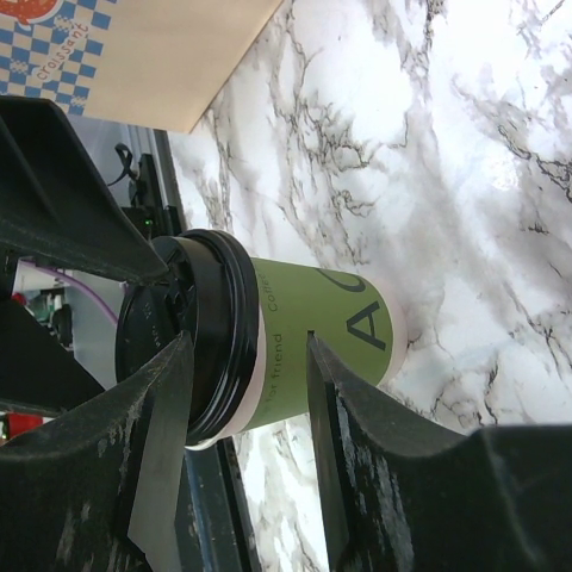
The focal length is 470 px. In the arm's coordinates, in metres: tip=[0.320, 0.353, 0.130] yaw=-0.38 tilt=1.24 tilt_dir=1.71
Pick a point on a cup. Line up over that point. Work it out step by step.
Cup: at (247, 309)
Going straight down, the gripper lands at: (461, 341)
Gap right in the picture ≈ -0.015 m
Gap up in the picture ≈ 0.014 m
Picture right, in the arm's axes = (cos(yaw), sin(yaw)) = (cos(-0.38), sin(-0.38)) = (0.929, -0.371)
Picture up, in the arm's axes = (-sin(yaw), cos(yaw)) = (0.371, 0.929)
Move = gap right × picture right + gap up × picture up = -0.015 × (0.929, -0.371) + 0.014 × (0.371, 0.929) = (-0.009, 0.019) m
Target = tip + move = (0.320, 0.353) + (-0.009, 0.019) = (0.311, 0.372) m
Distance to move = √((-0.009)² + 0.019²) = 0.021 m
Lined up before moving (within 0.02 m)? 0.021 ≥ 0.02, so no
